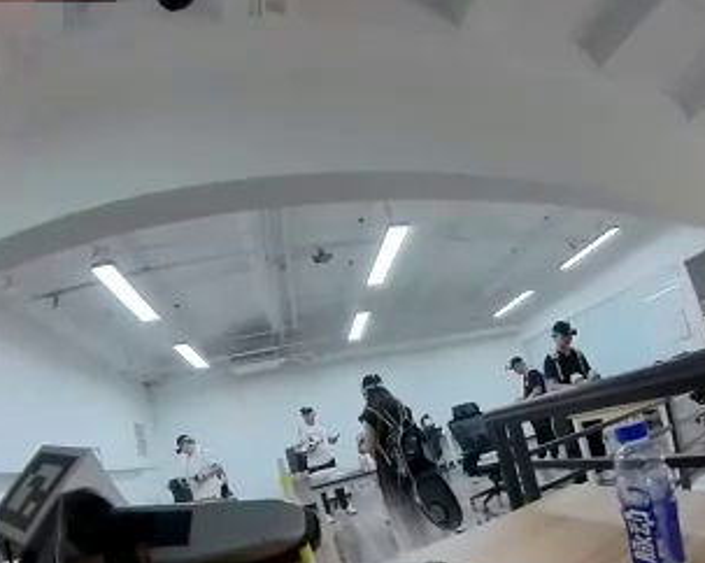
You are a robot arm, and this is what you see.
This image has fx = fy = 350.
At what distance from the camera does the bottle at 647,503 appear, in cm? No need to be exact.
Roughly 24 centimetres from the viewpoint.

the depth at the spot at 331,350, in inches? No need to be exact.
About 216 inches.

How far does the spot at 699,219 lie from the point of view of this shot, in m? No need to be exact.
The depth is 2.33 metres.

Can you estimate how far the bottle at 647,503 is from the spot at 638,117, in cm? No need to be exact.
Approximately 366 centimetres.

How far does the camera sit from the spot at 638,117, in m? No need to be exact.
Somewhere near 2.56 metres.

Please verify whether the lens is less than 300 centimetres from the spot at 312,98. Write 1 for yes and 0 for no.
1

